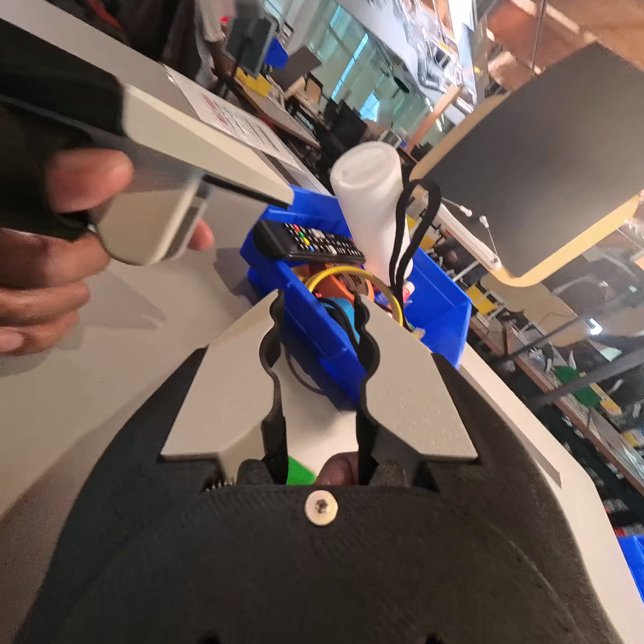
How far is point (415, 394) from me, looking through this camera?
[A] 7.8 cm
[B] 5.0 cm
[C] 12.2 cm
[D] 19.1 cm
[A]

point (336, 315) or point (453, 4) nearer to camera
[A] point (453, 4)
[B] point (336, 315)
[B]

Checking: how far is point (585, 236) from my camera right now?
[A] 406.4 cm
[B] 46.6 cm
[C] 197.4 cm
[D] 95.9 cm
[B]

Measure point (453, 4) to point (607, 349), straight line.
[A] 122.4 cm
[B] 231.5 cm
[C] 438.0 cm
[D] 64.7 cm
[C]

